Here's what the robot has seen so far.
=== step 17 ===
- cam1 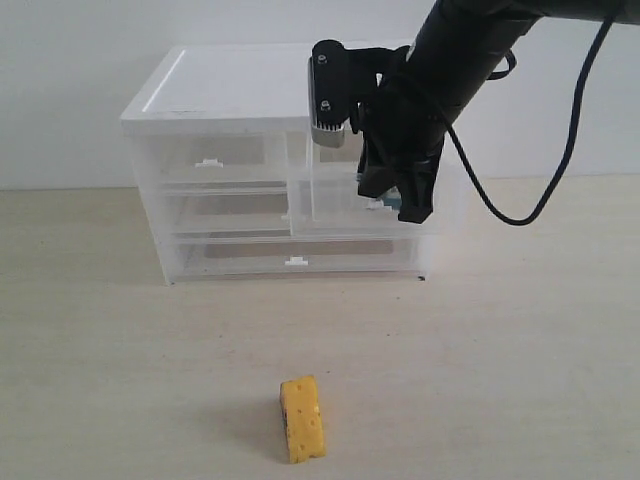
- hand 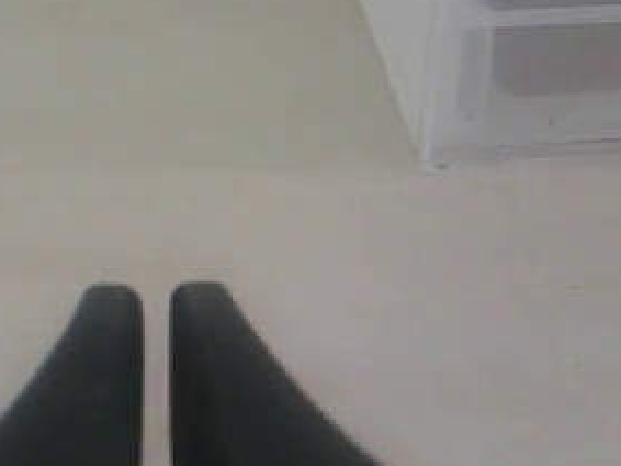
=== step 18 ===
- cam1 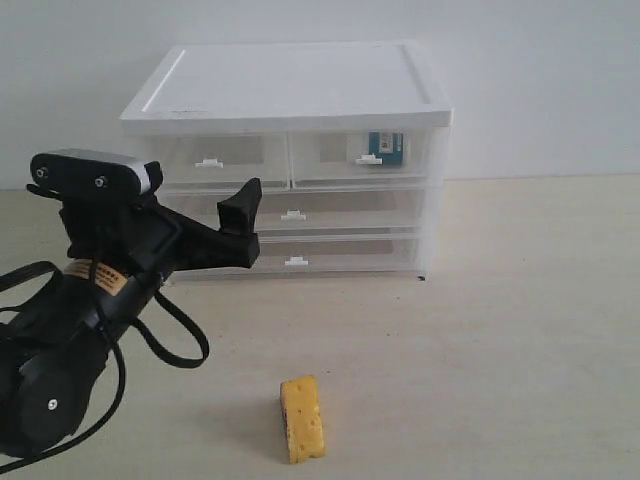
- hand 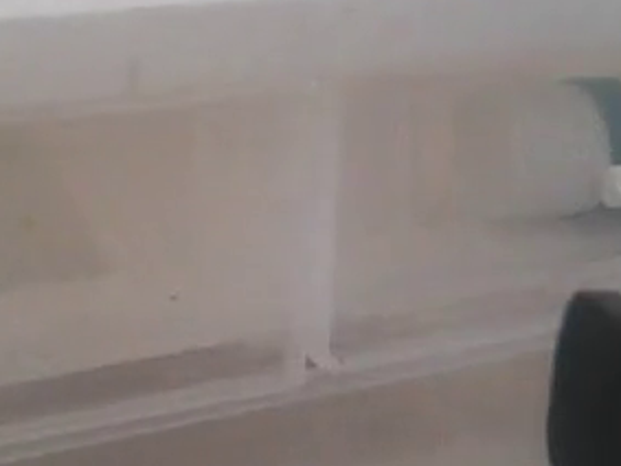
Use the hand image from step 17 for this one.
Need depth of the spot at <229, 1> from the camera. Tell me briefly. Roughly 61.0 cm.
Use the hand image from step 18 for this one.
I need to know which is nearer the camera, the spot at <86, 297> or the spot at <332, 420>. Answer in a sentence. The spot at <86, 297> is nearer the lens.
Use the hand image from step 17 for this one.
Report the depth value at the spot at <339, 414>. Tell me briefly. 36.6 cm or so.
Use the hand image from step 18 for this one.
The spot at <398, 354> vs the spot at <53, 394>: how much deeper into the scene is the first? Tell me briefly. Something like 5.3 cm.
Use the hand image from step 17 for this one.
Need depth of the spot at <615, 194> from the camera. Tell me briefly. Looks like 46.7 cm.
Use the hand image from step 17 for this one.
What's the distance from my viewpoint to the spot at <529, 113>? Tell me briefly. Maybe 47.8 cm.
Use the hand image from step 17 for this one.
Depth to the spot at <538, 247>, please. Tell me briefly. About 43.8 cm.
